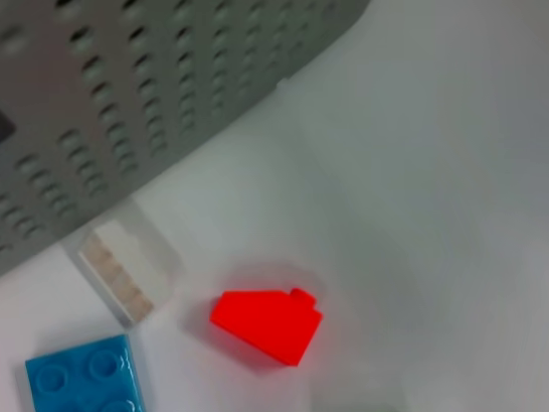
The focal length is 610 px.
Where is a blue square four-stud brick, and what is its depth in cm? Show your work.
Position in the image: (86, 398)
Opposite edges: (35, 410), (136, 383)
Span in the image = √((136 − 35)² + (410 − 383)²) = 105 px
Physical span ≈ 3.1 cm
Depth = focal length × physical span ÷ span in the image = 610 × 3.1 ÷ 105 = 18.0 cm
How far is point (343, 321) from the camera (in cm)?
20.5
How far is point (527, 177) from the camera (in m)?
0.217
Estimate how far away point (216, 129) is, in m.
0.195
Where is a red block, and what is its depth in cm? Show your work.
Position in the image: (277, 321)
Opposite edges: (231, 291), (311, 337)
Span in the image = √((311 − 231)² + (337 − 291)²) = 92 px
Physical span ≈ 2.9 cm
Depth = focal length × physical span ÷ span in the image = 610 × 2.9 ÷ 92 = 19.2 cm
